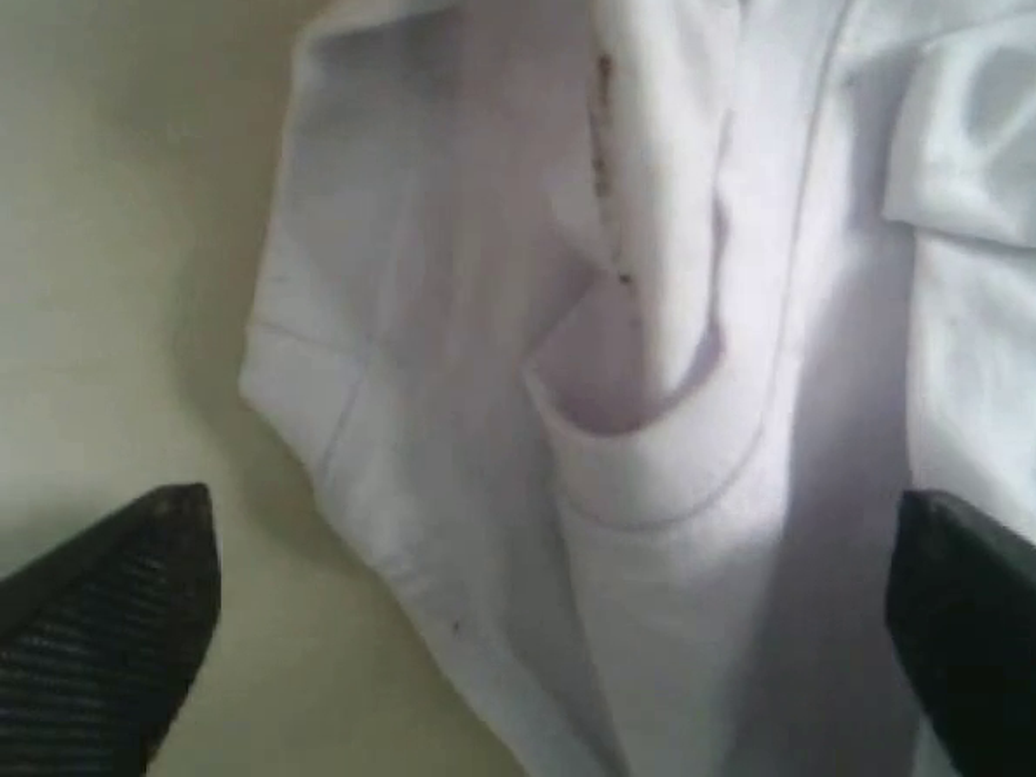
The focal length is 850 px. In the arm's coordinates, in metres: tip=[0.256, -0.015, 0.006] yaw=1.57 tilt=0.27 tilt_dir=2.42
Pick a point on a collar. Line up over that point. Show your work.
Collar: pixel (653, 464)
Spot straight below the gripper: (565, 549)
Error right in the picture ≈ 0.009 m
Error up in the picture ≈ 0.015 m
Picture right, in the arm's axes = (cos(yaw), sin(yaw)) = (cos(1.57), sin(1.57)) = (0.001, 1.000)
Picture up, in the arm's axes = (-sin(yaw), cos(yaw)) = (-1.000, 0.001)
Move = error right × picture right + error up × picture up = 0.009 × (0.001, 1.000) + 0.015 × (-1.000, 0.001) = (-0.015, 0.009) m
Target = tip + move = (0.256, -0.015) + (-0.015, 0.009) = (0.241, -0.006) m
Length of the move = √((-0.015)² + 0.009²) = 0.017 m
Lined up already (within 0.02 m)? 0.017 < 0.02, so yes
